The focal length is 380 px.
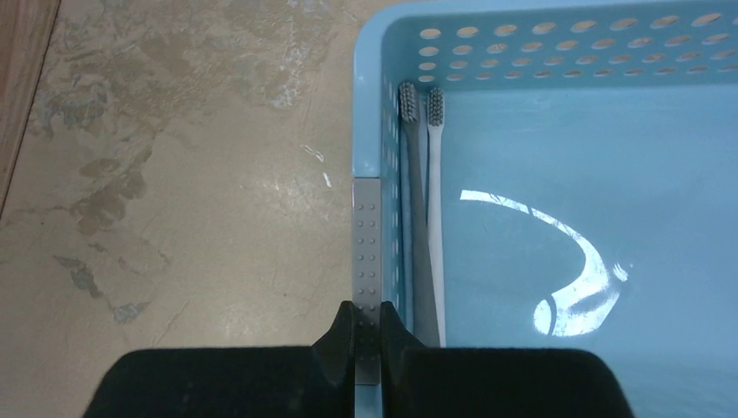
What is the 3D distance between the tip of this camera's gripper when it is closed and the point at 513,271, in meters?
0.11

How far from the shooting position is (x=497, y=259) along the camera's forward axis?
8.50 inches

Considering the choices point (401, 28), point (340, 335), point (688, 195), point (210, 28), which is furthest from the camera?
point (210, 28)

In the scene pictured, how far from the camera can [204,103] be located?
23.9 centimetres

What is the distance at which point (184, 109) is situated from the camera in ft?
0.79

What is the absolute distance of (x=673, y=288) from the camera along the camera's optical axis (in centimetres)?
20.3

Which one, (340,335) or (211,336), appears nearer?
(340,335)

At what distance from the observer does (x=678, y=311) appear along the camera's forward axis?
0.20m

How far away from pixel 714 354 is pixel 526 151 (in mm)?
146

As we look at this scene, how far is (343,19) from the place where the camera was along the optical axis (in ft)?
0.75

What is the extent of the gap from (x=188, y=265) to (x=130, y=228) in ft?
0.15

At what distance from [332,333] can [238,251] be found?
0.506 feet

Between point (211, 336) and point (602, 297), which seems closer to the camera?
point (602, 297)

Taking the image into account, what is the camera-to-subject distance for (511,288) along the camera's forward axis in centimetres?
21.4

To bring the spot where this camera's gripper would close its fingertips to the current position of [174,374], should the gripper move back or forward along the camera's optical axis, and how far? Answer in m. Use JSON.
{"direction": "back", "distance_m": 0.114}

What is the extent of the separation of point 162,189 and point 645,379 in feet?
0.88

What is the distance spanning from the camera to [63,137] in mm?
250

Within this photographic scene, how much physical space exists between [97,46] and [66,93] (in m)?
0.04

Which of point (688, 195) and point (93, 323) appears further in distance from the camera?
point (93, 323)

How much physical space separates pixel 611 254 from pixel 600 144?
61 mm

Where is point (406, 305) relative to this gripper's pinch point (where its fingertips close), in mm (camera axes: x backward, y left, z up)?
(-50, -18, -12)

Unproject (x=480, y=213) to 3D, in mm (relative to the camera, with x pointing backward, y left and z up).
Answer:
(-218, -61, 0)

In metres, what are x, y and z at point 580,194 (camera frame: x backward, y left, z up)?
(-0.211, -0.115, 0.011)

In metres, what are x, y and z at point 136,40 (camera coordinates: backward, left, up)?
(-0.244, 0.156, 0.113)

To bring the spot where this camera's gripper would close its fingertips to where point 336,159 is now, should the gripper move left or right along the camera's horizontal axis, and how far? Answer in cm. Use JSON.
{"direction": "left", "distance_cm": 2.2}

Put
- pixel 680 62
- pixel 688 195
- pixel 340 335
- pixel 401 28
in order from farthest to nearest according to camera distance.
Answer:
pixel 688 195, pixel 680 62, pixel 401 28, pixel 340 335

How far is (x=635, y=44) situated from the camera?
0.16 metres
